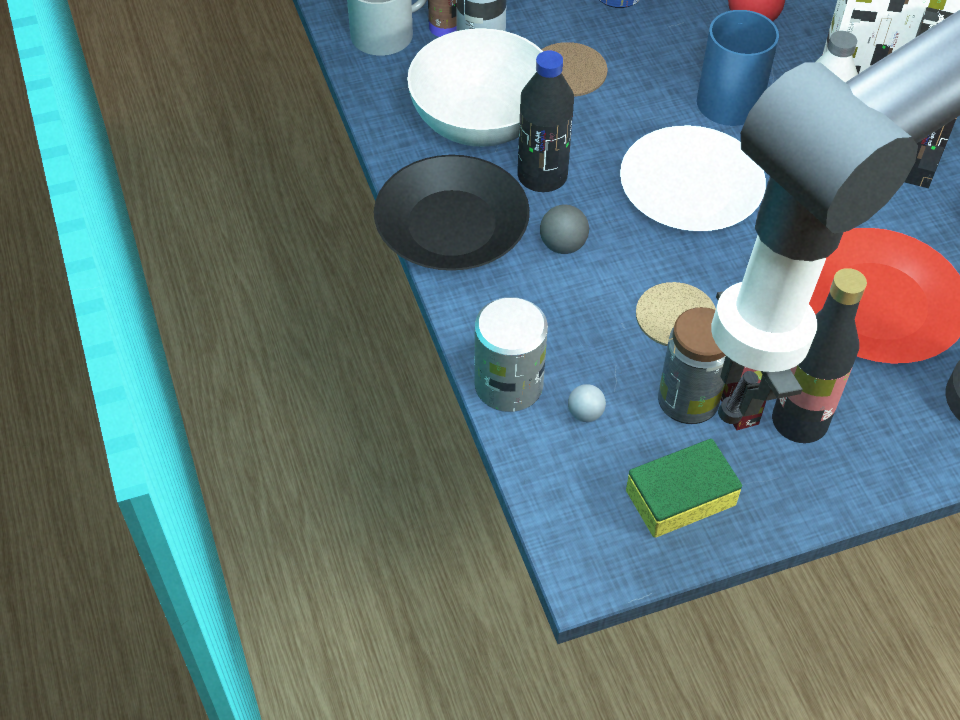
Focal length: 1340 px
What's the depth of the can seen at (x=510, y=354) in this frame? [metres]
Approximately 1.34m.

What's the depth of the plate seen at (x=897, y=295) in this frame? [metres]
Approximately 1.52m.

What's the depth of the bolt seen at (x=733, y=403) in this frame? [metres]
Approximately 1.00m.

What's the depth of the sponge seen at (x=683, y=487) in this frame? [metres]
Approximately 1.33m.

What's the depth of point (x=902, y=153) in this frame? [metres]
Approximately 0.80m.

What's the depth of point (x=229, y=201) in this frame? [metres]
Approximately 2.62m.

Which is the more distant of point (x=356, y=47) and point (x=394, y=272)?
I'd go with point (x=394, y=272).

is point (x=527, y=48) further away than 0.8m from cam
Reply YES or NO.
YES.

